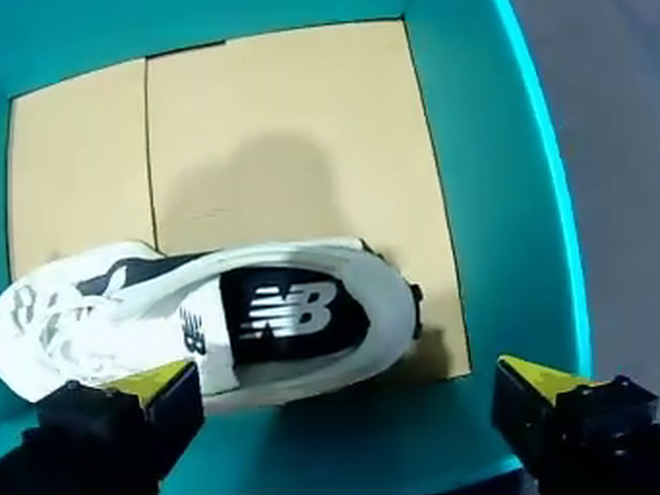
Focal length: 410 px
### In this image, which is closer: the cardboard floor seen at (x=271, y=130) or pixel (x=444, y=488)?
pixel (x=444, y=488)

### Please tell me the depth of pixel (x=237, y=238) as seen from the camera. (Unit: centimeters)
28.1

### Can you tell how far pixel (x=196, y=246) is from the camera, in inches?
11.0

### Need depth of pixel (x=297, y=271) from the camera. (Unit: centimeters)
22.5

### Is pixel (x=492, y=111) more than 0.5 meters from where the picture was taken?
nope

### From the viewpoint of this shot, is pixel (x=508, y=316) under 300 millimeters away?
yep

